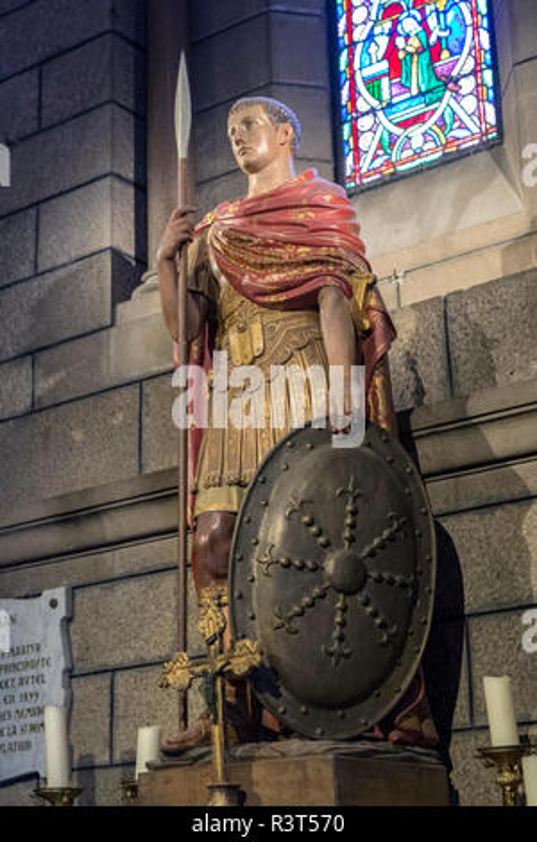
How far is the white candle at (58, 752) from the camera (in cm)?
482.0
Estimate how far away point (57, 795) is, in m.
4.70
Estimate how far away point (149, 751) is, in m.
4.96
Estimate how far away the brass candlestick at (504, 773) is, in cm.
423.8
